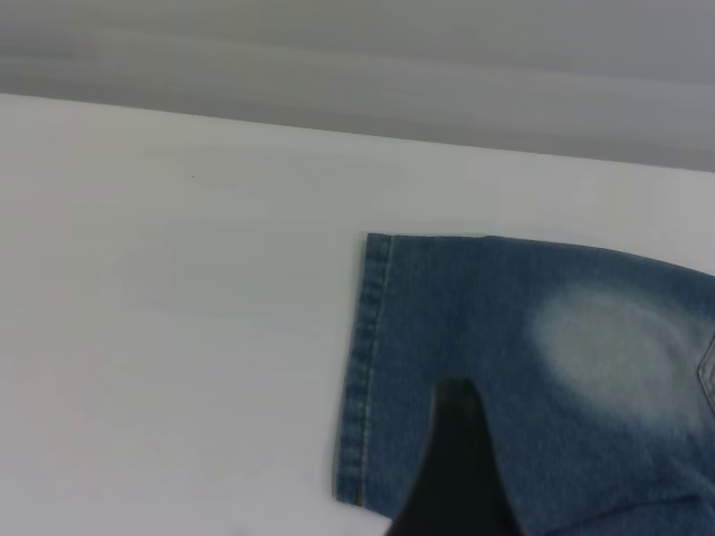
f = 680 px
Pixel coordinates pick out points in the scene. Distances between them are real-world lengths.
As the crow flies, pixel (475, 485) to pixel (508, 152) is 19.6 in.
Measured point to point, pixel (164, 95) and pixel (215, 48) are 2.7 in apart.
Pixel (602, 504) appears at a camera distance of 16.1 in.
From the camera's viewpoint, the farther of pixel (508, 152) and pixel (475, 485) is pixel (508, 152).
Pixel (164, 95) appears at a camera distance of 22.4 in.
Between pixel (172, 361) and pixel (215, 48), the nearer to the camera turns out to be pixel (172, 361).
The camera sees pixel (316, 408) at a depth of 16.4 in.
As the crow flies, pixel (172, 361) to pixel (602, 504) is 10.6 in.
